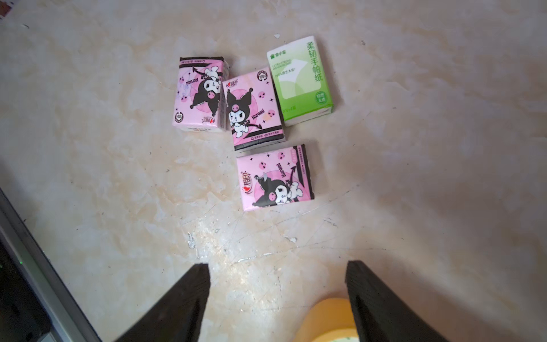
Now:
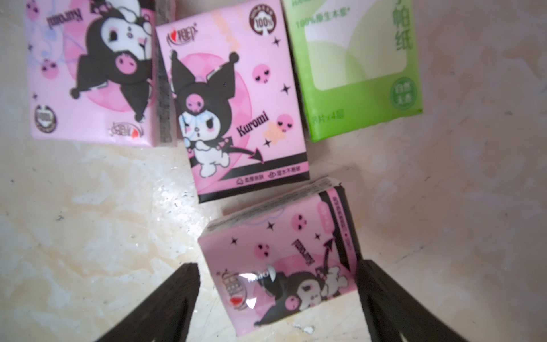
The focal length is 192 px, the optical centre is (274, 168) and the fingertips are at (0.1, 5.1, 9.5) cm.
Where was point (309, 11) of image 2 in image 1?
[279, 71]
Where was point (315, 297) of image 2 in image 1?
[284, 196]
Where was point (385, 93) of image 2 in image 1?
[312, 98]
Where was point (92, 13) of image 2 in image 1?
[201, 79]
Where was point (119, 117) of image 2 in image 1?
[206, 115]
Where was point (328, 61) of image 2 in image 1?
[287, 88]
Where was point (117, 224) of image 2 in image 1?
[193, 173]
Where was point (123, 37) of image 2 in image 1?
[211, 85]
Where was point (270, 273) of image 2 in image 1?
[264, 177]
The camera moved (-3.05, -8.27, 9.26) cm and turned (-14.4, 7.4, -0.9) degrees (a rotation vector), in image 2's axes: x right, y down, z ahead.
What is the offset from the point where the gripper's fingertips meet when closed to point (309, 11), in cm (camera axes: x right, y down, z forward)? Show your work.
Same point in image 1: (279, 71)
Lens distortion: small
With the camera's turn undone = (279, 71) rotated by (14.4, -7.4, 0.9) degrees = (255, -1)
Parallax in x = 255 - 309 = -54 px
Pixels from centre = 255 - 274 = -19 px
Depth = (focal length * move right - pixels from centre * move ahead) / parallax = (192 * (-3.05) - (-19) * 9.26) / (-54) = (-585.6 - (-175.94)) / (-54) = -409.66 / (-54) = 7.6 cm
Right of the camera ≈ 1.4 cm
Down from the camera ≈ -5.8 cm
From the fingertips = (right, down, depth) - fingertips = (1.4, -5.8, 7.6) - (0.1, 5.1, 9.5) = (1.3, -10.9, -1.9) cm
Between the fingers? no
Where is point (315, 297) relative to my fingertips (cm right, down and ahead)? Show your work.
Same point in image 1: (284, 196)
Lens distortion: small
With the camera's turn undone = (284, 196) rotated by (14.4, -7.4, 0.9) degrees = (259, 147)
Parallax in y = 147 - 297 = -150 px
Pixels from centre = 147 - 168 = -21 px
Depth = (focal length * move down - pixels from centre * move ahead) / parallax = (192 * (-8.27) - (-21) * 9.26) / (-150) = (-1587.84 - (-194.46)) / (-150) = -1393.38 / (-150) = 9.3 cm
Right of the camera ≈ 2.0 cm
Down from the camera ≈ 5.8 cm
From the fingertips = (right, down, depth) - fingertips = (2.0, 5.8, 9.3) - (0.1, 5.1, 9.5) = (1.9, 0.7, -0.2) cm
Between the fingers? yes
